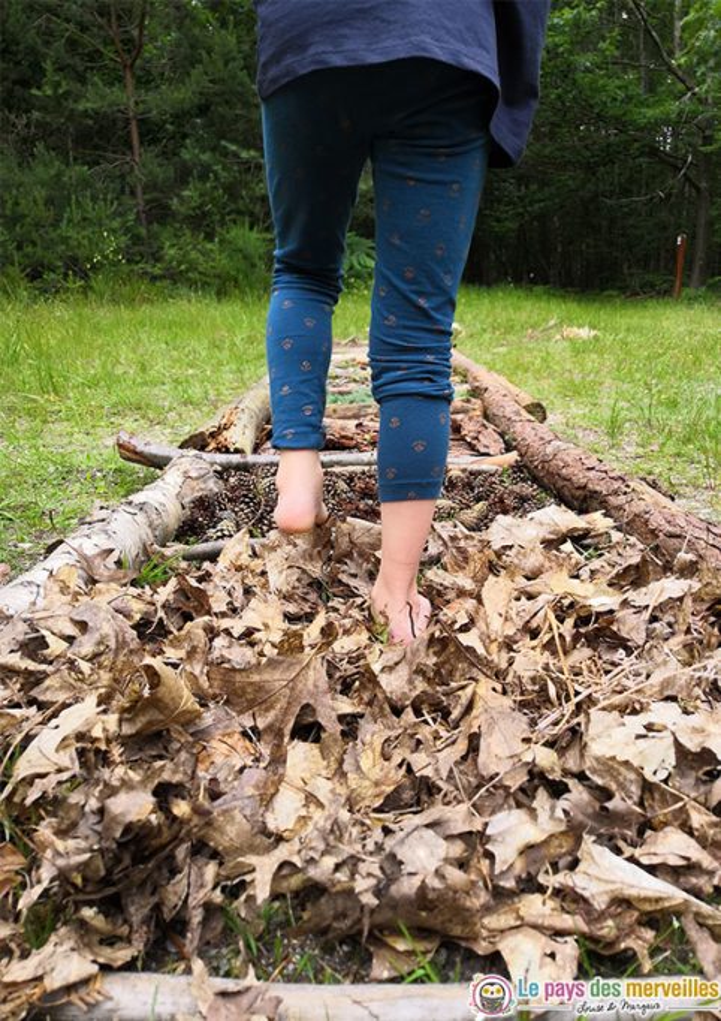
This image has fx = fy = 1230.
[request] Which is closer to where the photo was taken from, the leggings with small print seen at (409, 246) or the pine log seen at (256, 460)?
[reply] the leggings with small print
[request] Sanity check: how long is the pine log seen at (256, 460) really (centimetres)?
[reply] 57.6 cm
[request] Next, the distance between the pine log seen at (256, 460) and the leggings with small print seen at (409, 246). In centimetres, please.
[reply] 73.4 cm
